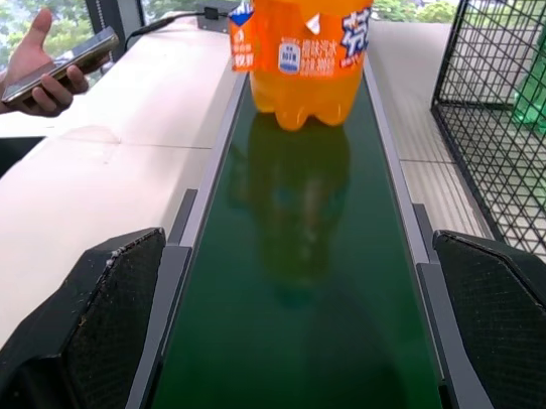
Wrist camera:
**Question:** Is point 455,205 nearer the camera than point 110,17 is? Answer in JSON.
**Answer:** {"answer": true}

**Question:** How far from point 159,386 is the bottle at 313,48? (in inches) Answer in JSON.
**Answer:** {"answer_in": 6.9}

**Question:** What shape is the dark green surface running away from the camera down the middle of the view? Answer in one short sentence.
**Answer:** It is a long, straight rectangular strip.

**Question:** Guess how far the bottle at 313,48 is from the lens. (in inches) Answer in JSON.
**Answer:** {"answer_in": 8.4}

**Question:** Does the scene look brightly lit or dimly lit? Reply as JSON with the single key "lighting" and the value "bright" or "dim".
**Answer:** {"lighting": "bright"}

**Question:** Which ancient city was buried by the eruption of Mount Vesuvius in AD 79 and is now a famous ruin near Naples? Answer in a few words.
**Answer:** Pompeii

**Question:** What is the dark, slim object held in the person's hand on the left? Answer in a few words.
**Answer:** A mobile phone

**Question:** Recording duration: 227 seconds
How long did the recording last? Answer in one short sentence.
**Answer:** The recording lasted 227 seconds.

